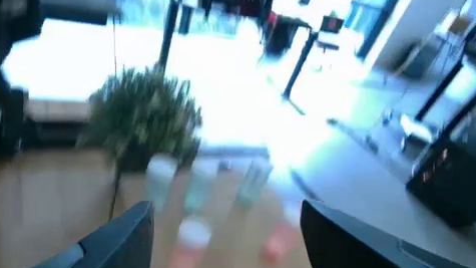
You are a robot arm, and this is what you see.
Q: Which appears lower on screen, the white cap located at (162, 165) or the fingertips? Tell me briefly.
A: The fingertips are lower in the picture.
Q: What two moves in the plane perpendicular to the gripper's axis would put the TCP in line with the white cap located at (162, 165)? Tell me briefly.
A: You'd move 4.8 cm left and 6.1 cm down.
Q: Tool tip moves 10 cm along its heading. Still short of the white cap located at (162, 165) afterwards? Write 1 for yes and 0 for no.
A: 1
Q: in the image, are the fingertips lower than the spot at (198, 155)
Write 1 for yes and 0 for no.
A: 1.
